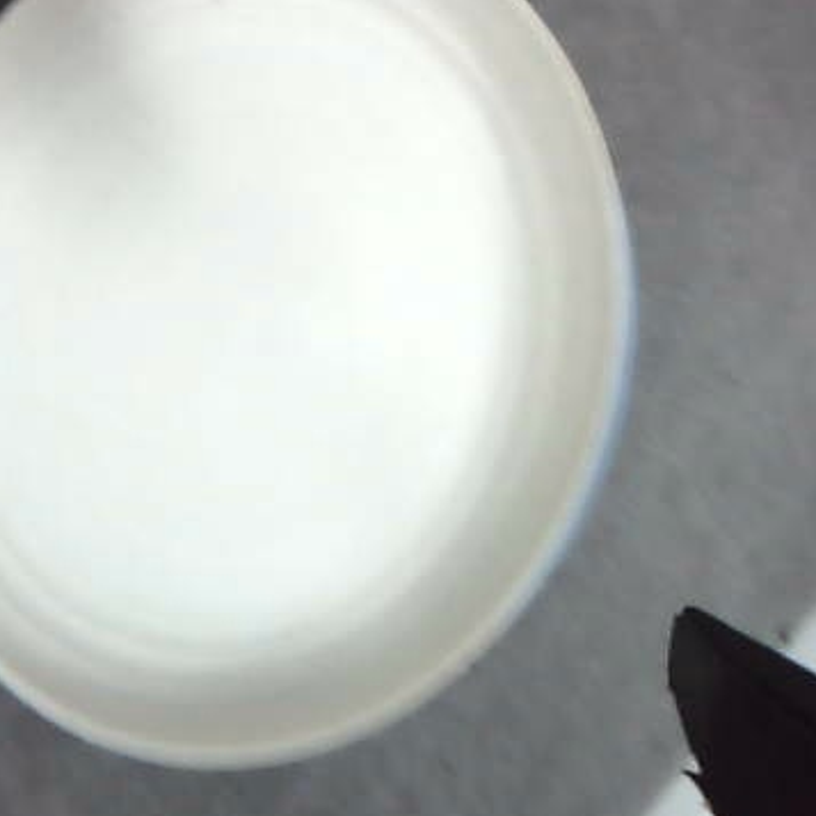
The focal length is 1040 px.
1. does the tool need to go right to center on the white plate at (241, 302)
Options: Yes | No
No
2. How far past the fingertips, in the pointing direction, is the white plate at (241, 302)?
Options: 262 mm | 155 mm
155 mm
